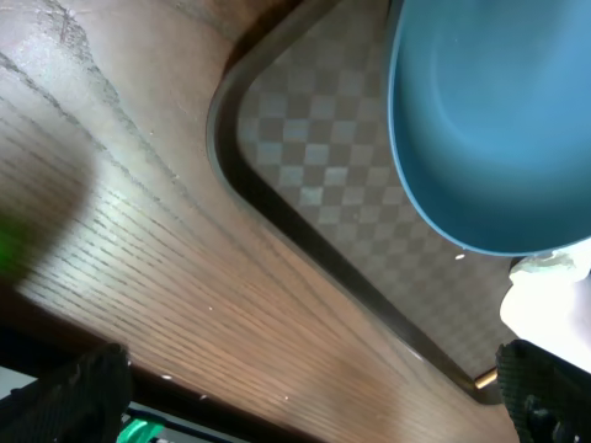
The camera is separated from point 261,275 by 24.8 cm.
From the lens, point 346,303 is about 27.8 cm away.
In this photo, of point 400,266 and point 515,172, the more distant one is point 400,266.
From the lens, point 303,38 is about 17.8 cm away.
